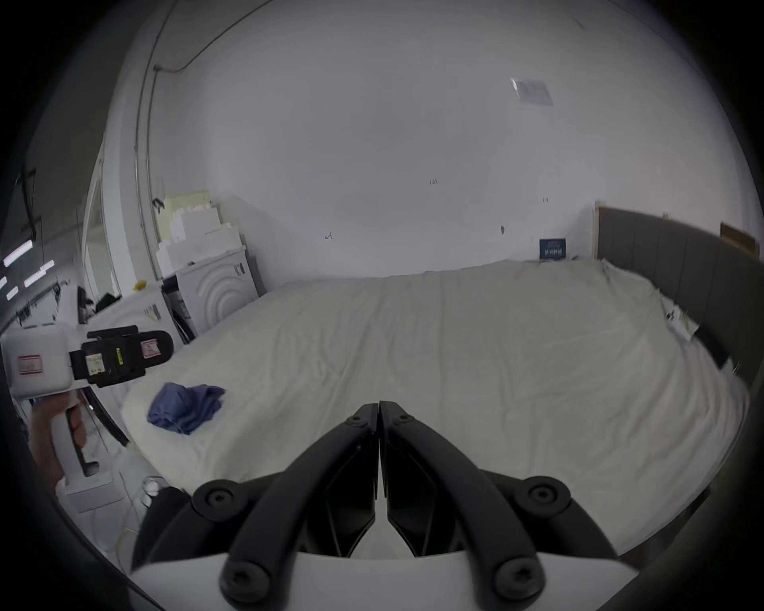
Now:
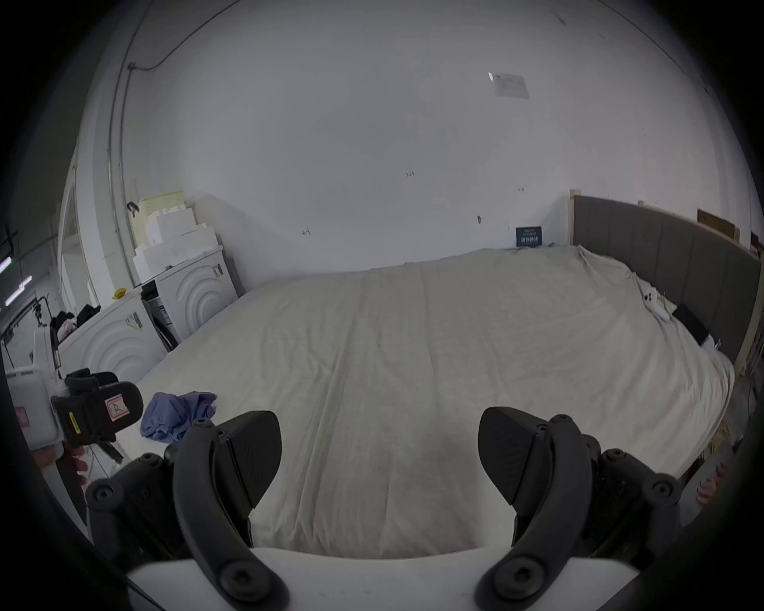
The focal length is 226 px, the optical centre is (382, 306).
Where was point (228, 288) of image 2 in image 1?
[249, 288]
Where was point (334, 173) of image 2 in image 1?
[358, 179]
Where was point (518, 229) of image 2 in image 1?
[542, 241]
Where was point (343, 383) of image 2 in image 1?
[350, 389]
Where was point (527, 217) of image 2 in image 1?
[551, 229]
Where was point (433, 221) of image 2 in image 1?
[455, 230]
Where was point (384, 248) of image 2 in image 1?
[405, 255]
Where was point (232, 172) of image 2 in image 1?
[257, 174]
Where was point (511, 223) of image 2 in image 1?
[534, 234]
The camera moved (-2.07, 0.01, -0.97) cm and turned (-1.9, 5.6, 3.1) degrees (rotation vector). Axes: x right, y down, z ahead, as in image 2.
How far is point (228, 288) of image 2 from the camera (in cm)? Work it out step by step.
In image 1: (249, 288)
Lens distortion: too large to triangulate
Depth ≈ 126.8 cm
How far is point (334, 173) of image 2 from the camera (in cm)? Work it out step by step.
In image 1: (358, 179)
Lens distortion: too large to triangulate
Depth ≈ 108.3 cm
